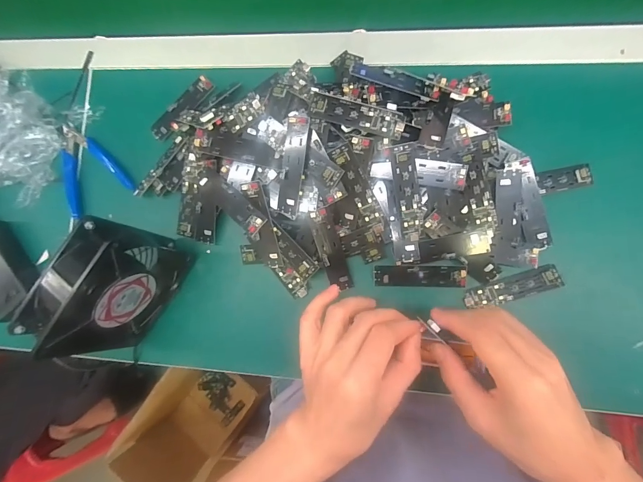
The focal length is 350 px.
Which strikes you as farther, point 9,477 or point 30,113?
point 9,477

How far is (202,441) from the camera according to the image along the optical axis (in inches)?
42.25

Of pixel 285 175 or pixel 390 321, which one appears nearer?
pixel 390 321

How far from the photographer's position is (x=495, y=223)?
0.35 metres

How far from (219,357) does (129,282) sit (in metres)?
0.13

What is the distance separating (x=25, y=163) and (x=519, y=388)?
53.9 centimetres

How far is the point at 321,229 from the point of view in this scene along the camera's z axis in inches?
13.86

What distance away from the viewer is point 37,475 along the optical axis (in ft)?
2.66

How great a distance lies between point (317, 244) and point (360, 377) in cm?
14.4

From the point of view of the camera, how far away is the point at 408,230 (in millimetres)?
342

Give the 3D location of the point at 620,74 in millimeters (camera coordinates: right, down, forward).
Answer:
(328, -182, 383)

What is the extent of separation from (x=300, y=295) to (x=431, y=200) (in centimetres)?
16.6

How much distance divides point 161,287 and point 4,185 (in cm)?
23.3

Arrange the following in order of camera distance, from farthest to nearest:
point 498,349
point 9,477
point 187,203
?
point 9,477, point 187,203, point 498,349

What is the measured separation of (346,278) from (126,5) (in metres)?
1.55

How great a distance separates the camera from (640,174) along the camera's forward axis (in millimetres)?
386

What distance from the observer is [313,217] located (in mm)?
343

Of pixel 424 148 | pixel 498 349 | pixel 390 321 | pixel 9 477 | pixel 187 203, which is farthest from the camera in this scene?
pixel 9 477

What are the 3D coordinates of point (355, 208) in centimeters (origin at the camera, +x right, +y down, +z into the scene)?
(3.4, -3.3, 34.9)

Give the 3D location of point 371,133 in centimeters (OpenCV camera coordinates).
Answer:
(4.7, -10.1, 32.9)

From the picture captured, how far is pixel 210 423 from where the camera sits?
43.29 inches

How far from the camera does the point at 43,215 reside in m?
0.43

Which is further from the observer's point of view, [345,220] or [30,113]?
[30,113]
